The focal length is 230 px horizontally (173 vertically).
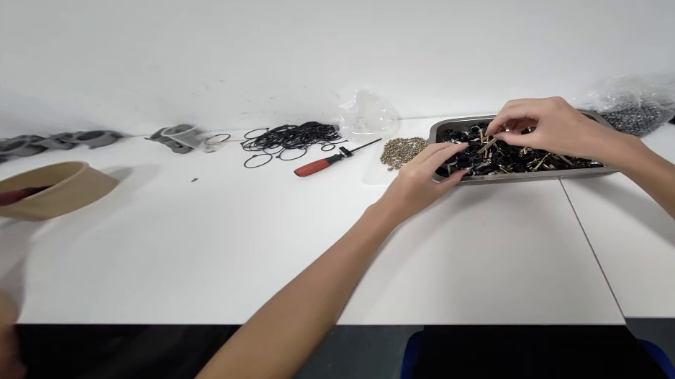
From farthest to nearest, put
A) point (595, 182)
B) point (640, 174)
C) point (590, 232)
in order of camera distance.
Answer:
point (595, 182), point (590, 232), point (640, 174)

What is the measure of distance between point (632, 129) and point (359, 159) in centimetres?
51.6

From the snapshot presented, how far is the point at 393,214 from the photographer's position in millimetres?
268

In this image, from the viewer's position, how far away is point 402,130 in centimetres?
50.8

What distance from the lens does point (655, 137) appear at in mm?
197

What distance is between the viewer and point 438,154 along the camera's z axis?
0.787 feet

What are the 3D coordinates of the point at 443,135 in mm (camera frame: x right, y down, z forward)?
(182, -137, 405)

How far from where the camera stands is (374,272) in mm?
297

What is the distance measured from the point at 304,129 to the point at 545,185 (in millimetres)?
564

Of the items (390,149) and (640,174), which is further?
(390,149)

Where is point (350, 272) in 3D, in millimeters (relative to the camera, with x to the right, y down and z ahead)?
(13, 113, 270)

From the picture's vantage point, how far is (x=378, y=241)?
0.28 meters

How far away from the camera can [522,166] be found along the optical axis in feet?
0.86

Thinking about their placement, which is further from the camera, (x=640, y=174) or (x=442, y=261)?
(x=442, y=261)

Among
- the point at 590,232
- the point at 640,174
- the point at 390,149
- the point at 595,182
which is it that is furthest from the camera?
the point at 390,149

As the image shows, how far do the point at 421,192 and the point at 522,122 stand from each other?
16.9 centimetres

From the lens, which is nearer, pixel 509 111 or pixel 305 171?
pixel 509 111

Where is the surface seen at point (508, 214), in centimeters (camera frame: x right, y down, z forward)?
(20.7, 4.9, 25.1)

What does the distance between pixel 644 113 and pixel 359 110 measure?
0.54 metres

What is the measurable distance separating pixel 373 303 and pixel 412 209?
0.13m

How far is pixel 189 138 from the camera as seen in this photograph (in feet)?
2.62

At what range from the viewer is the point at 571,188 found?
228 mm

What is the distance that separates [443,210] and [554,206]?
157mm
